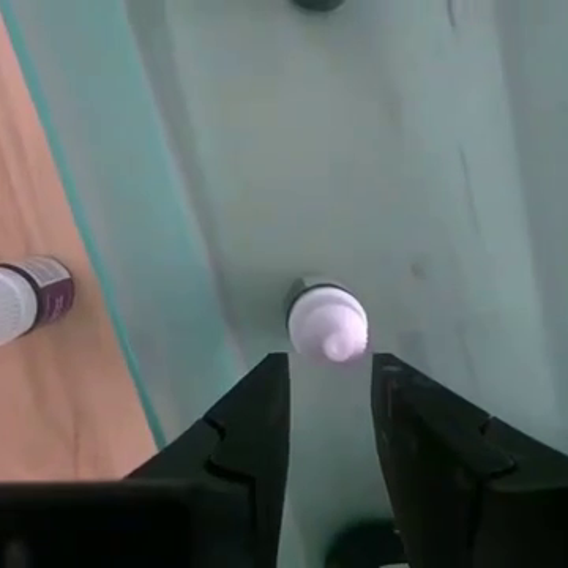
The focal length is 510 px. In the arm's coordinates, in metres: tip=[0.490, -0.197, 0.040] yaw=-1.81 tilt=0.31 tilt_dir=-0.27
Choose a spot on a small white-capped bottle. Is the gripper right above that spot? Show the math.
Small white-capped bottle: at (5, 298)
Where the gripper would land: (334, 372)
Gap right in the image ≈ -0.071 m
Gap up in the image ≈ 0.014 m
Image right, in the arm's axes = (cos(yaw), sin(yaw)) = (cos(-1.81), sin(-1.81)) = (-0.237, -0.972)
Image up, in the arm's axes = (-sin(yaw), cos(yaw)) = (0.972, -0.237)
Move = gap right · image right + gap up · image up = -0.071 · (-0.237, -0.972) + 0.014 · (0.972, -0.237) = (0.030, 0.066) m
Goal = tip + move = (0.490, -0.197) + (0.030, 0.066) = (0.520, -0.131) m
Length of the move = √(0.030² + 0.066²) = 0.072 m
Lined up (within 0.02 m)? 0.072 ≥ 0.02, so no
